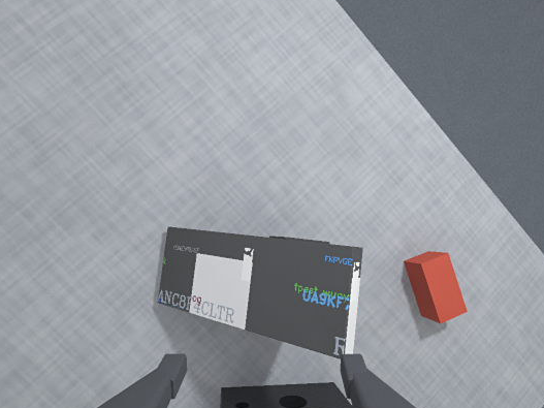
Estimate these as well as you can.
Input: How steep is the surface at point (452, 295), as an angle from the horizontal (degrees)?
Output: 0
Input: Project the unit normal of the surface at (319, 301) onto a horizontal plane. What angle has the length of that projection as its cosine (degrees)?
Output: 44
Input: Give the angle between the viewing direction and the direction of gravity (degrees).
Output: 10
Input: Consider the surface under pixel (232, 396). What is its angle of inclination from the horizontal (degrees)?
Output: 90
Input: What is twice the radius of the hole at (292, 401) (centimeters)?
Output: 2.3
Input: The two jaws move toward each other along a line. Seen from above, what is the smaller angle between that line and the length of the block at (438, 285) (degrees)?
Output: 71
